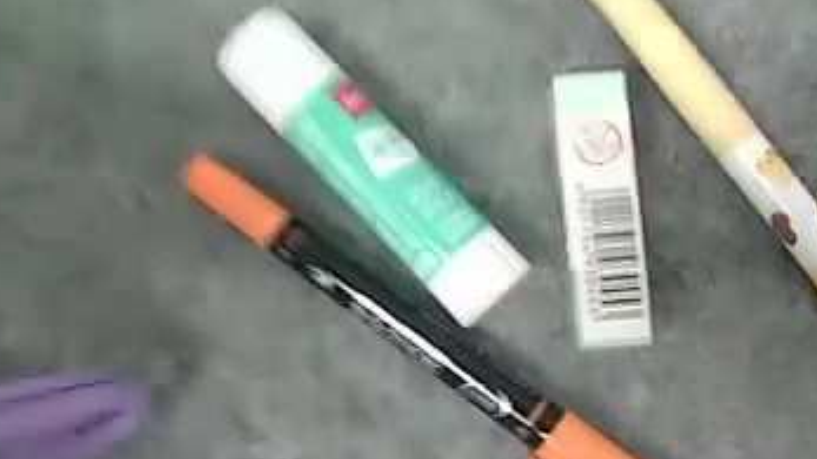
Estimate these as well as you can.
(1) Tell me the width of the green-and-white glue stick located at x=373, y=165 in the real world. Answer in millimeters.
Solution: 19 mm
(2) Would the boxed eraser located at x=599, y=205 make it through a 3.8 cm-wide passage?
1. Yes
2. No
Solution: 1.
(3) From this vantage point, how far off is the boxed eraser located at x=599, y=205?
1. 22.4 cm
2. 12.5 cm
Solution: 1.
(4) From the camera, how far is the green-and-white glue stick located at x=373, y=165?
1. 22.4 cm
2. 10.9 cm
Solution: 1.
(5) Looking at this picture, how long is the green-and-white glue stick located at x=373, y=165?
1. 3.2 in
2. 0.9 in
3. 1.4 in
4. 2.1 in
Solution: 1.
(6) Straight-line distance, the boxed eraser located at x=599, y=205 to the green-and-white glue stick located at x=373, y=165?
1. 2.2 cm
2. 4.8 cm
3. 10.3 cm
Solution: 2.
